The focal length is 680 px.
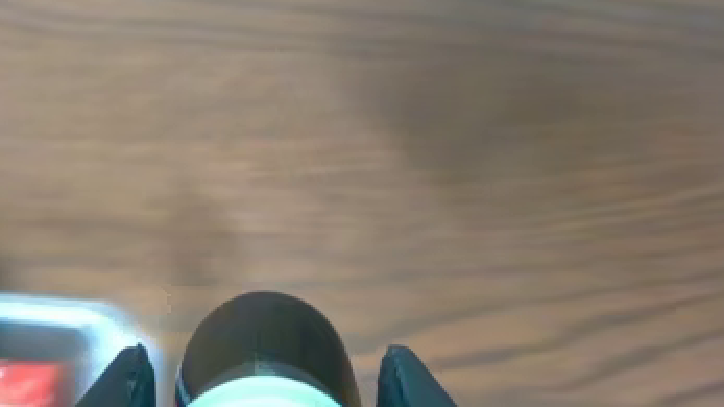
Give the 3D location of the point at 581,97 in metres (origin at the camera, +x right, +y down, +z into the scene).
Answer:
(0.126, -0.063, 0.412)

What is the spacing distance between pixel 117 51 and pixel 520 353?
11.73 inches

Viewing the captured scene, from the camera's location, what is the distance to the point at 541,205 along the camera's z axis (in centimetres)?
39.7

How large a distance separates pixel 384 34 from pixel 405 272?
0.480ft

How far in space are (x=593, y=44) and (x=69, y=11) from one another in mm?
330

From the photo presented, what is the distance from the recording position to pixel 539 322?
38.3cm

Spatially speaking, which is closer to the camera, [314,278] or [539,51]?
[314,278]

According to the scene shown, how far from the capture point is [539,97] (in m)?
0.412

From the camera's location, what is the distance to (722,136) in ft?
1.340

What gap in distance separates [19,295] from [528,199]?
0.977ft

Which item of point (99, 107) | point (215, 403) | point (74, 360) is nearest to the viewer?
point (215, 403)

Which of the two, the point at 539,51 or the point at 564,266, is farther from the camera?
the point at 539,51

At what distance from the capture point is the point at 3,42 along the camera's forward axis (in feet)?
1.350

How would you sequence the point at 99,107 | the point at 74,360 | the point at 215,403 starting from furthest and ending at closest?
the point at 99,107, the point at 74,360, the point at 215,403

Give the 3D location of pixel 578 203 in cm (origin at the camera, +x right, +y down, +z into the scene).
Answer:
(11.9, -0.1, 39.8)

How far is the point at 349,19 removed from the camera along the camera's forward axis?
42.1 centimetres

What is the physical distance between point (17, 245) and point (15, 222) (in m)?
0.014

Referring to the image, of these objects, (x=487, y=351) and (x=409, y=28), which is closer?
(x=487, y=351)

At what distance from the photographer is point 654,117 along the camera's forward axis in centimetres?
41.0

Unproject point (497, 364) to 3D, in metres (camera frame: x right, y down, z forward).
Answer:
(0.070, 0.084, 0.377)

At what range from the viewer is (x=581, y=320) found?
38.3 cm

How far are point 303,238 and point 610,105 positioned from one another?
194mm

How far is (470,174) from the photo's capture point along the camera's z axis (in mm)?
400
